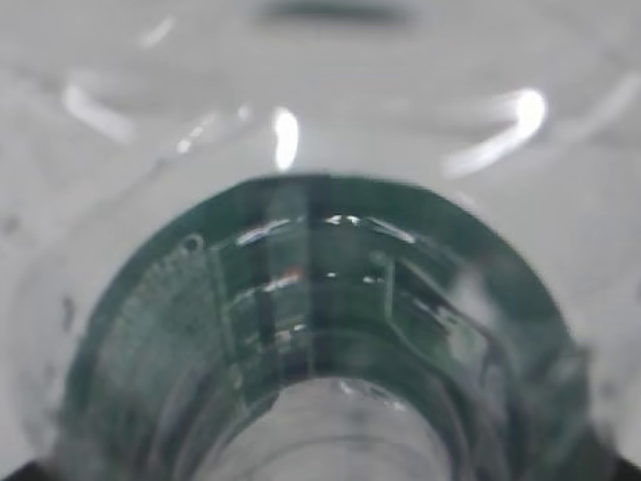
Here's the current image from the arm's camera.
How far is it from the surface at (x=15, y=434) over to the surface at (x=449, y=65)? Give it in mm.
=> 271 mm.
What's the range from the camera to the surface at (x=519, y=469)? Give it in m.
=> 0.085 m.
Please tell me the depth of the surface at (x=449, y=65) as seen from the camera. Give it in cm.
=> 35.4 cm.
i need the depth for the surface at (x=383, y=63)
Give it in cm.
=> 35.5 cm.
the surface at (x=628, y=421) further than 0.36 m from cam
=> No.
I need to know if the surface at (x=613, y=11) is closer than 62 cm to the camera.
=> Yes.
